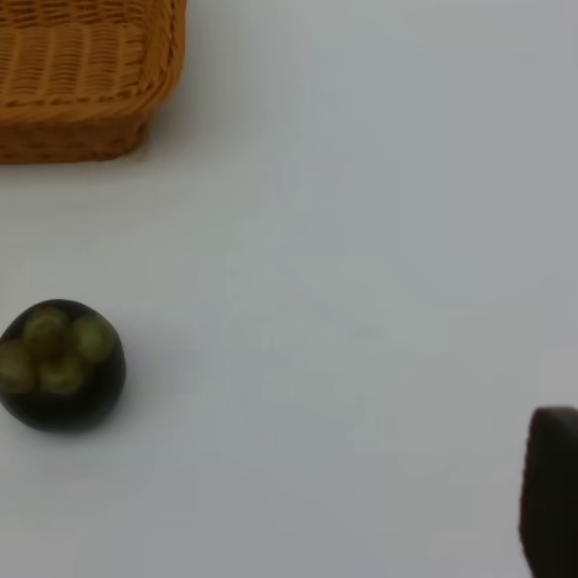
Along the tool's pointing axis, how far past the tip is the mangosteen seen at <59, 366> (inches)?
Close to 9.3 inches.
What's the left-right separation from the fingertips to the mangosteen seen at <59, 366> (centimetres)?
Maybe 4.4 centimetres left.
